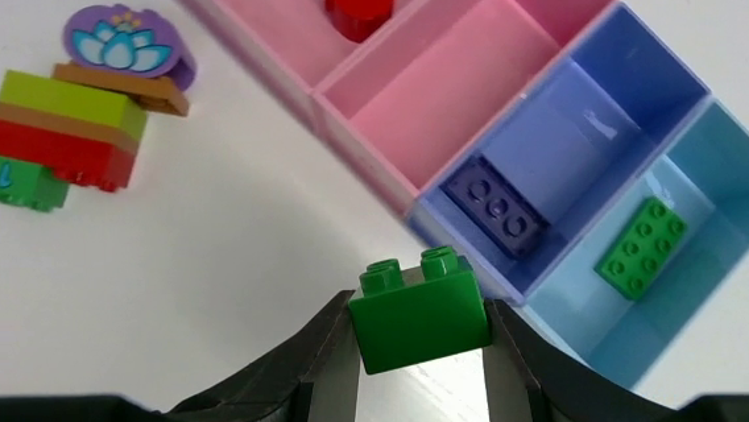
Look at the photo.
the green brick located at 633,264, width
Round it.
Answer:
Approximately 3cm.
